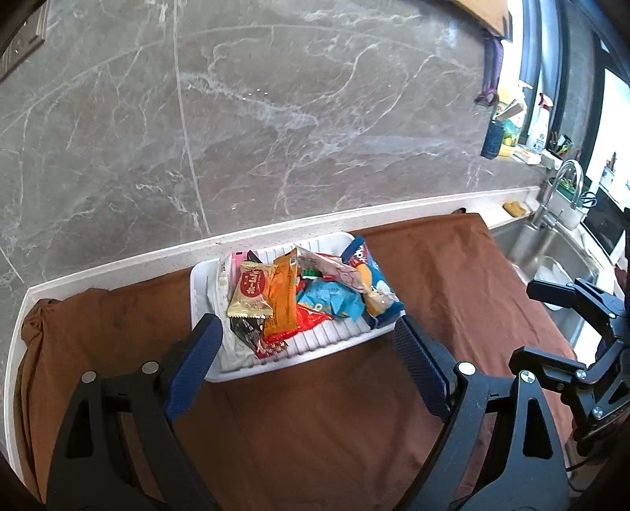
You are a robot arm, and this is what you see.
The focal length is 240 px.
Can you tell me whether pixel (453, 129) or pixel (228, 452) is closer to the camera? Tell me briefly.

Pixel (228, 452) is the nearer one.

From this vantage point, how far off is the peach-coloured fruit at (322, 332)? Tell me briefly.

No peach-coloured fruit in view, so I can't say.

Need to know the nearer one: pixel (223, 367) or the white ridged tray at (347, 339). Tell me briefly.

Pixel (223, 367) is closest.

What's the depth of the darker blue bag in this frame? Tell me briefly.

About 12.7 inches from the camera.

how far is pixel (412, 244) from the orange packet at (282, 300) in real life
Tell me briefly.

Around 11.7 inches.

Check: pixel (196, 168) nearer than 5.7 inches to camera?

No.

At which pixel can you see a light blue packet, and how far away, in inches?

(335, 300), 12.2 inches

